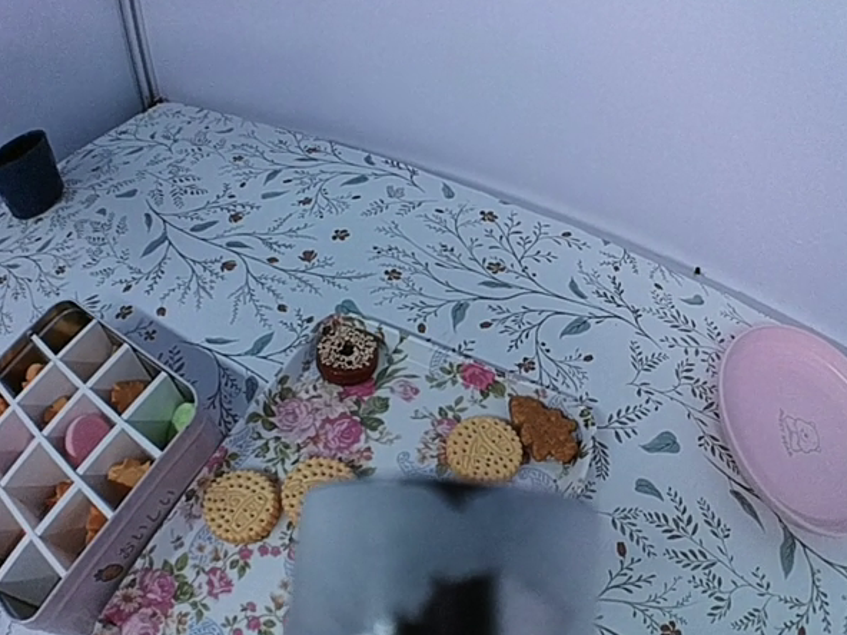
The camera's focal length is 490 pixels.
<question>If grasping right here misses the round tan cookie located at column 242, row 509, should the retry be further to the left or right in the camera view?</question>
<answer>Left.</answer>
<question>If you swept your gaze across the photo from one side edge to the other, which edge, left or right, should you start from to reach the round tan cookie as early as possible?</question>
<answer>Left.</answer>
